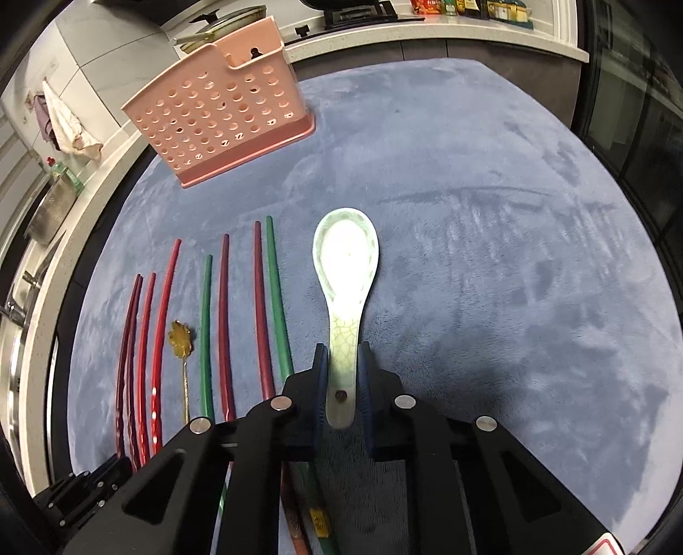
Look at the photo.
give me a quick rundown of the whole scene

A black two-jaw gripper is at a white soup spoon on a blue-grey cloth surface. Red and green chopsticks and a small gold utensil are laid out to the left, with a pink perforated basket behind them. Kitchen counters with a stove and a sink are in the background.

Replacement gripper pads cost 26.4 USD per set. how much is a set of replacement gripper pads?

A set costs 26.4 USD.

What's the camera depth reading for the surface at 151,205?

About 29.9 cm

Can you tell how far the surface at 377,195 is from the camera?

About 18.4 cm

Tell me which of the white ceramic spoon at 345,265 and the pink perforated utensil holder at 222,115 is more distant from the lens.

The pink perforated utensil holder

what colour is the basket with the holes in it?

Pink

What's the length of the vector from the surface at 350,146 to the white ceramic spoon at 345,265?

About 13.8 cm

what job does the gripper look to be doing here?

Picking up or placing a spoon

